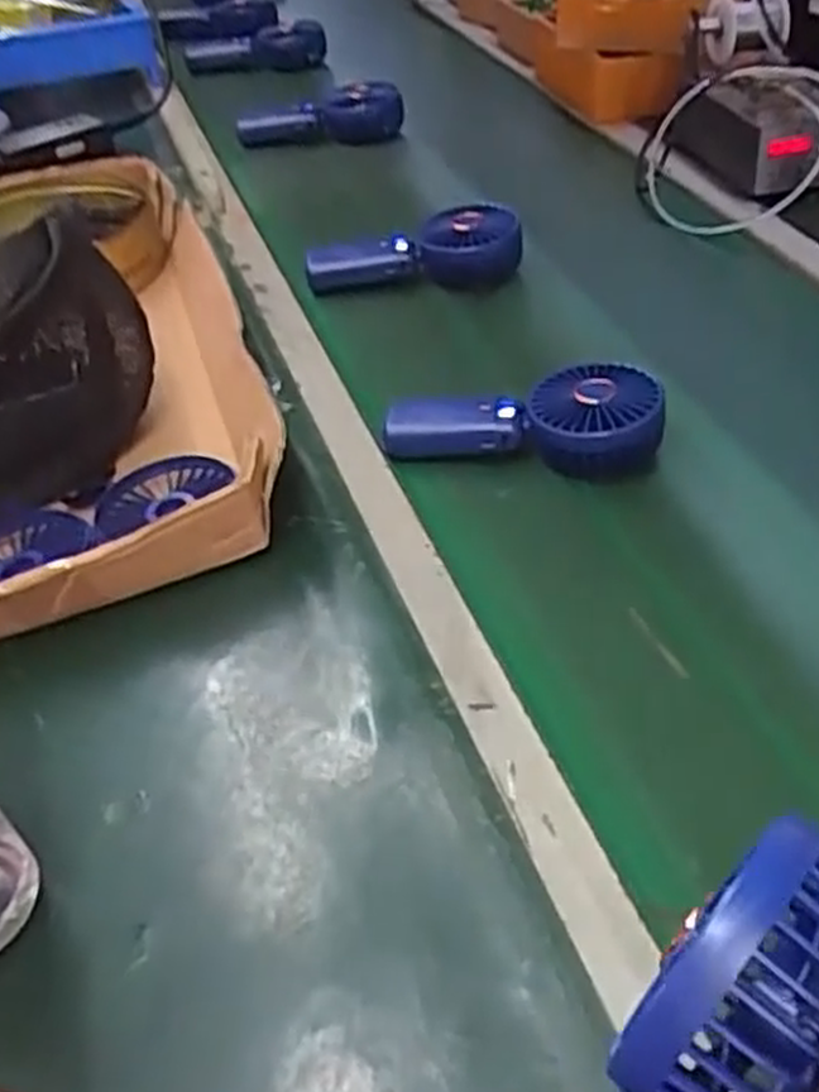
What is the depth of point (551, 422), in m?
0.655
